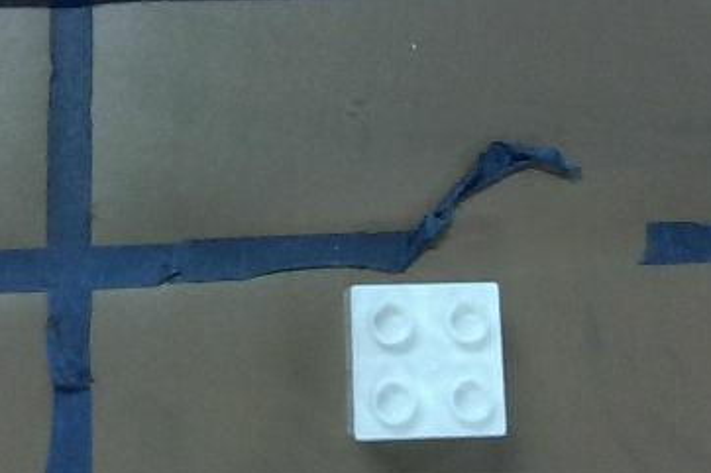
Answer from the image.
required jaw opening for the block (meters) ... 0.032
